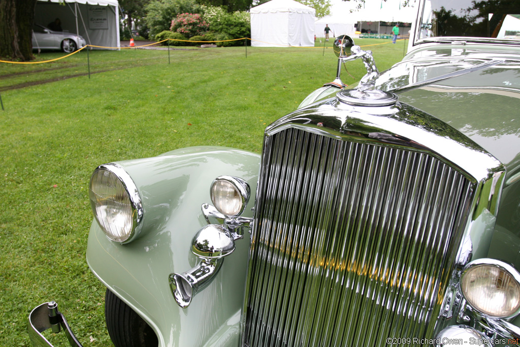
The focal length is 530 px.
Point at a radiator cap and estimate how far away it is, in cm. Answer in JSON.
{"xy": [367, 98], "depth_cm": 126.2}
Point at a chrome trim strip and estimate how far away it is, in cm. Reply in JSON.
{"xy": [394, 132], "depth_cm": 115.5}
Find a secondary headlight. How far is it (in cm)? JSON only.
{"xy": [116, 202], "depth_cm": 153.7}
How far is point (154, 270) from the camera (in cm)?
155.5
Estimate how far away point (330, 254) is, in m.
1.296
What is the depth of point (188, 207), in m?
1.654
